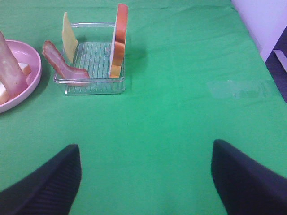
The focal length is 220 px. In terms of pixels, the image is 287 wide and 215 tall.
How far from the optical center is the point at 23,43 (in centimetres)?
51.1

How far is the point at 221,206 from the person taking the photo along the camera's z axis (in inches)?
12.88

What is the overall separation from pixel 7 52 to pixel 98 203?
11.90 inches

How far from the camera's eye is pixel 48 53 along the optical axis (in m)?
0.415

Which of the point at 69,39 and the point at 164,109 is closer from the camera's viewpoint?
the point at 164,109

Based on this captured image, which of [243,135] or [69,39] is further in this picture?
[69,39]

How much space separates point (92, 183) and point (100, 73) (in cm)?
24.3

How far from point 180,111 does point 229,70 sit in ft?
0.553

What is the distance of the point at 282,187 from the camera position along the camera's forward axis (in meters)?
0.074

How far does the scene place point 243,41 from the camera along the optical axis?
1.911 ft

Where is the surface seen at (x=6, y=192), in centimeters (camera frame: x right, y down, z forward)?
(-4.5, 3.1, 7.4)

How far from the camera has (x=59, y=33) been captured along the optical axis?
591 mm

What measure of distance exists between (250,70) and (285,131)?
0.536ft

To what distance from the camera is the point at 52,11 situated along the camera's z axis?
2.151ft

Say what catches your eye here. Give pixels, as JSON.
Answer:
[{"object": "clear tray", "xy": [89, 87]}]

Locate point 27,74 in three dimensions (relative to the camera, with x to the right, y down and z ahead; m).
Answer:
(-0.247, -0.053, 0.480)

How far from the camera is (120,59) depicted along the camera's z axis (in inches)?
16.97

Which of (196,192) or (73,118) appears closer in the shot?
(196,192)
